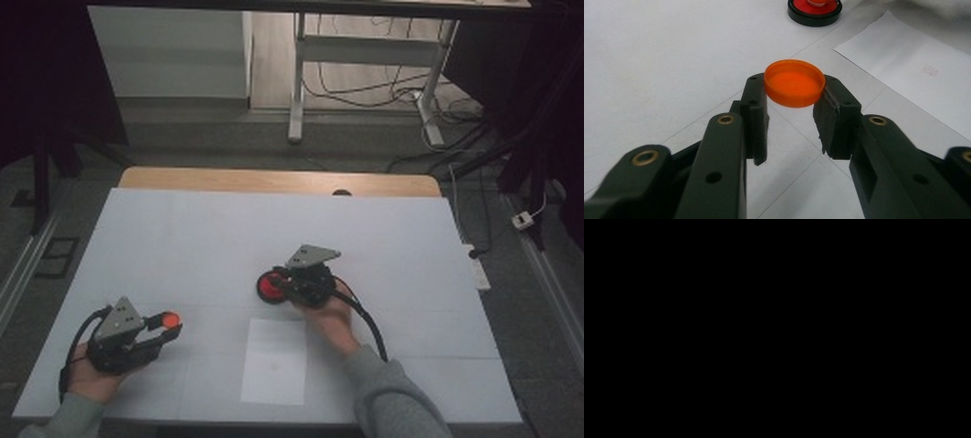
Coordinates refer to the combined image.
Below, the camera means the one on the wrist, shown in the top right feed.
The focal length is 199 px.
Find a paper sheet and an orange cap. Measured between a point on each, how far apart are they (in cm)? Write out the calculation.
Paper sheet: at (914, 64), depth: about 20.9 cm
Orange cap: at (794, 82), depth: about 10.7 cm
Difference across the image: about 14.0 cm
Depth difference = 20.9 - 10.7 = 10.2 cm
Straight-line distance = sqrt(difference across the image^2 + depth difference^2) = sqrt(14.0^2 + 10.2^2) = 17.3 cm
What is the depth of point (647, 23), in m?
0.246
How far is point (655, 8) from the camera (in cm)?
26.4
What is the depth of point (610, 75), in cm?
19.7
